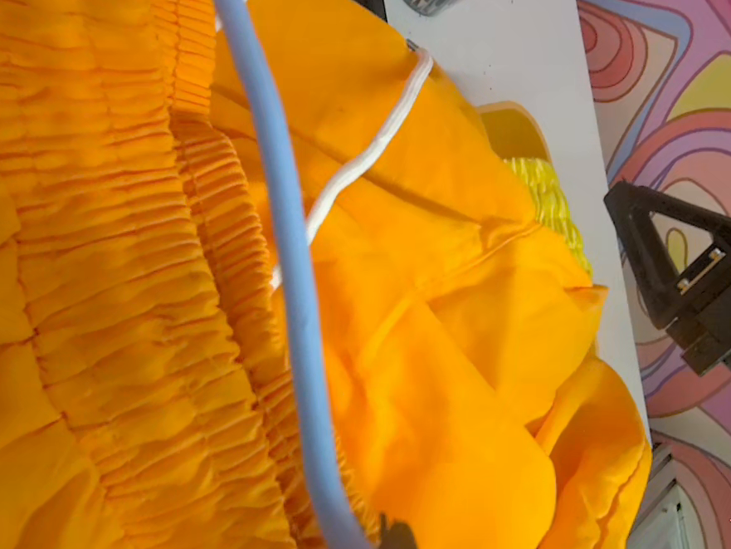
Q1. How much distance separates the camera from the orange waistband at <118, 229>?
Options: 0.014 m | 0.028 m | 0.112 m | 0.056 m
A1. 0.112 m

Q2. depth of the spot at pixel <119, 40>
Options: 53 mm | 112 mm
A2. 112 mm

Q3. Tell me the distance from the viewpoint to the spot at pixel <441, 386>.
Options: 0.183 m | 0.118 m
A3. 0.183 m

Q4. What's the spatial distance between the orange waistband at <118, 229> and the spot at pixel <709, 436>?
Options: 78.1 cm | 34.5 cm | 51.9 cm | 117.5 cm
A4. 78.1 cm

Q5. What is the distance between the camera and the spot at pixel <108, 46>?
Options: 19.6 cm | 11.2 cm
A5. 11.2 cm

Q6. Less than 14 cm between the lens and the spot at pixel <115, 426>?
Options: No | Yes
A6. Yes

